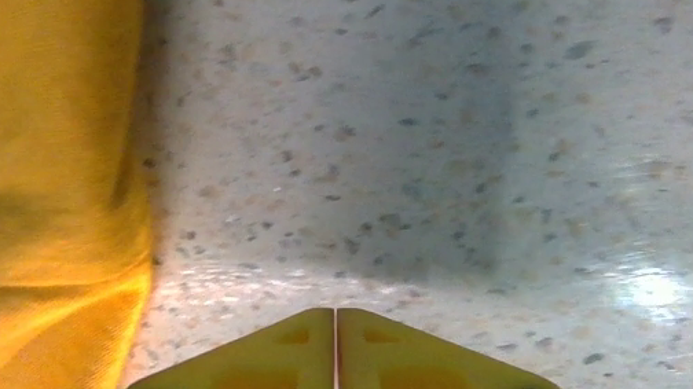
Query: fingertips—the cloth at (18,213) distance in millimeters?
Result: 68 millimetres
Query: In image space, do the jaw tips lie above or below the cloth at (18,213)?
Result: below
